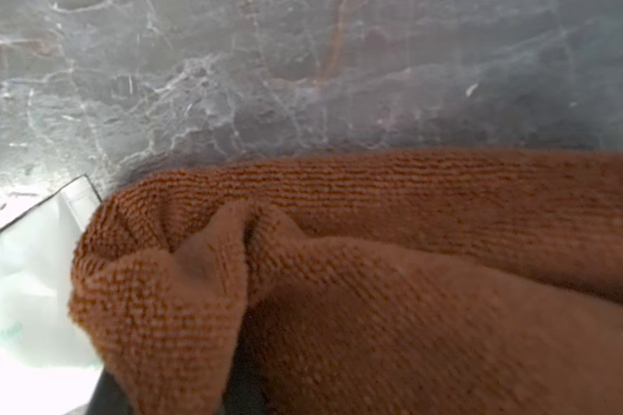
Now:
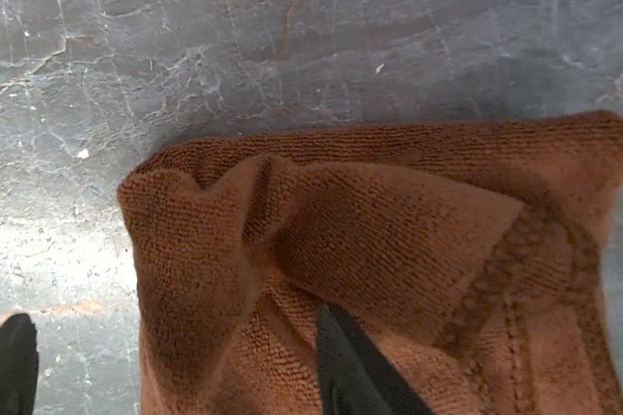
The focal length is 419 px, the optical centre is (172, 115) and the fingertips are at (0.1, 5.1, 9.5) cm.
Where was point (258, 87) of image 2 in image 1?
[292, 117]
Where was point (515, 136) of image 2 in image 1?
out of view
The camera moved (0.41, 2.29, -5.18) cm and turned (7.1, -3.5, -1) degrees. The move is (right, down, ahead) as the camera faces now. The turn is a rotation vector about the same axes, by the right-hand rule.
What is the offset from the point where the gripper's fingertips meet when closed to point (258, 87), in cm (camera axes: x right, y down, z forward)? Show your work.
In image 1: (292, 117)
Lens distortion: small
Without the rotation = (292, 117) rotated by (-7.1, 3.5, 1) degrees = (321, 172)
Shift in y = 172 - 87 = 85 px
Pixels from centre = 172 - 115 = 57 px
Depth = (focal length * move down - pixels from centre * move ahead) / shift = (419 * 2.29 - 57 * (-5.18)) / 85 = (959.51 - (-295.26)) / 85 = 1254.77 / 85 = 14.8 cm
Right of the camera = (x - centre x) * depth / focal length = (258 - 172) * 14.8 / 419 = 3.0 cm
Down from the camera = (y - centre y) * depth / focal length = (87 - 115) * 14.8 / 419 = -1.0 cm
Offset = (right, down, depth) - fingertips = (3.0, -1.0, 14.8) - (0.1, 5.1, 9.5) = (2.9, -6.1, 5.3) cm
Between the fingers? no
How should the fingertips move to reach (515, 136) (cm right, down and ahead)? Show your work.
In image 1: out of view, so can't triangulate
Estimated depth ~ 12.4 cm
Right of the camera = (x - centre x) * depth / focal length = (515 - 172) * 12.4 / 419 = 10.2 cm
Down from the camera = (y - centre y) * depth / focal length = (136 - 115) * 12.4 / 419 = 0.6 cm
Offset = (right, down, depth) - fingertips = (10.2, 0.6, 12.4) - (0.1, 5.1, 9.5) = (10.1, -4.5, 2.9) cm
Between the fingers? no
